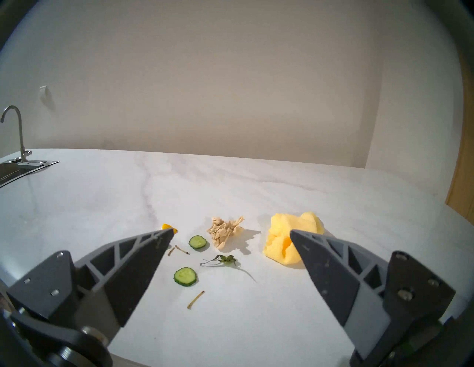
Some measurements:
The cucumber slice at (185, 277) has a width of 2.6 centimeters.
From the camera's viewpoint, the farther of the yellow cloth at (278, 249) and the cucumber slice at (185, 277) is the yellow cloth.
